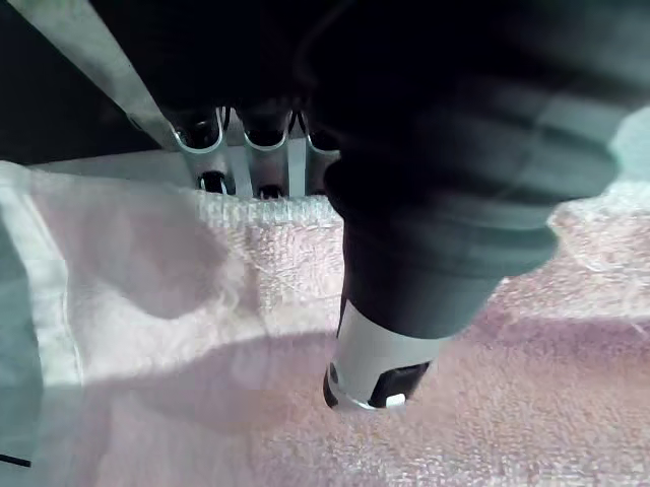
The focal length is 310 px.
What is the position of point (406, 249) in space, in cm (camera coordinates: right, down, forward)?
(1.4, -0.1, 5.7)

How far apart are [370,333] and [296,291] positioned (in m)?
0.07

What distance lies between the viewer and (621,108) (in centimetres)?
4.3

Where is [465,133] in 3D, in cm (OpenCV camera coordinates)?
(2.0, -1.8, 4.5)

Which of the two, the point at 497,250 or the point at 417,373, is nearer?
the point at 497,250

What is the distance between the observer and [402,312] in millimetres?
67

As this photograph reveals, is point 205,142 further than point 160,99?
Yes

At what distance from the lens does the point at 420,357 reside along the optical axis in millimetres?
75

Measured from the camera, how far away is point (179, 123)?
10.9cm

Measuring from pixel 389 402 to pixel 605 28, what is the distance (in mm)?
88

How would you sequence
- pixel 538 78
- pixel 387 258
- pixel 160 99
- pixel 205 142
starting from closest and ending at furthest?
pixel 538 78, pixel 387 258, pixel 160 99, pixel 205 142

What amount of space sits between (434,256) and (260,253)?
0.10m

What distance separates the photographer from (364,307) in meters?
0.07

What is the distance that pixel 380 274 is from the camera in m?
0.06

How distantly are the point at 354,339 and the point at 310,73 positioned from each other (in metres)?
0.06

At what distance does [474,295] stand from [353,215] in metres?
0.03

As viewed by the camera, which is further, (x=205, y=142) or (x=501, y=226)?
(x=205, y=142)

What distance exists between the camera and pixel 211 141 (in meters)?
0.12

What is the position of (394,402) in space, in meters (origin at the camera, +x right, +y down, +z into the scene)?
(0.017, 0.043, 0.088)

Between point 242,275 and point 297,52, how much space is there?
98 millimetres

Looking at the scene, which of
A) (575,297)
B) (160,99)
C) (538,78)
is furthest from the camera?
(575,297)

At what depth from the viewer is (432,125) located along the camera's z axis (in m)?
0.05

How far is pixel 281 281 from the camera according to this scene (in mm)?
139
